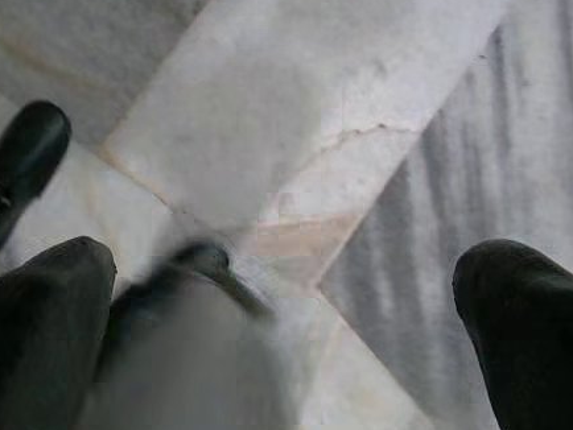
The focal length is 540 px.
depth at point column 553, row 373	7.5 cm
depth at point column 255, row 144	62.0 cm
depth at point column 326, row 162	63.3 cm
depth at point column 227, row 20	61.1 cm
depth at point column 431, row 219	65.3 cm
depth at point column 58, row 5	58.4 cm
